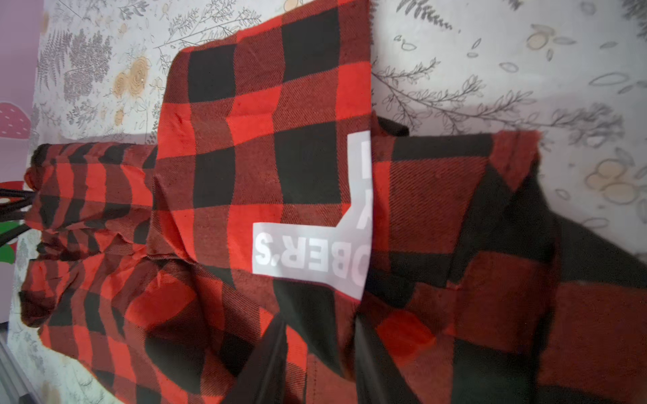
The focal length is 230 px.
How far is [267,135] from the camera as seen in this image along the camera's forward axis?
0.131 m

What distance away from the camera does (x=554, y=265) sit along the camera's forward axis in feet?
0.285

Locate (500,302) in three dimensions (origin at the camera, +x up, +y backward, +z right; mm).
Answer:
(-44, -99, 79)

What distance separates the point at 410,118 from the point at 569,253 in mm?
87

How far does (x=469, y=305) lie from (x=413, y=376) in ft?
0.142

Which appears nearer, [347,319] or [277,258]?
[347,319]

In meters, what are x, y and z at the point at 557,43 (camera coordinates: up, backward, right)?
(0.066, -0.104, 0.109)

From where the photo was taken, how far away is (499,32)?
114 millimetres

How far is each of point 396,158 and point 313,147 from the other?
42 mm

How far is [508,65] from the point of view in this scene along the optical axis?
0.112 meters

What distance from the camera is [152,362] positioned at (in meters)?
0.157

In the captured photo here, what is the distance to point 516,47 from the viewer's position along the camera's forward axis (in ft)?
0.363

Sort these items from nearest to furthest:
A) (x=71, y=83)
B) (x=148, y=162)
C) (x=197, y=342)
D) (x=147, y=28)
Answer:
(x=197, y=342) → (x=148, y=162) → (x=147, y=28) → (x=71, y=83)

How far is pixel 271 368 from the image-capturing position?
0.230 ft

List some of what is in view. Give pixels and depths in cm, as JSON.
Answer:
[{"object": "red shirt", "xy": [245, 140], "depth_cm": 13.9}]

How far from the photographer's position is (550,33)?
0.345ft

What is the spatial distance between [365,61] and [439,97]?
0.148 feet

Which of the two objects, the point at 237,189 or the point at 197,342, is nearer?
the point at 237,189
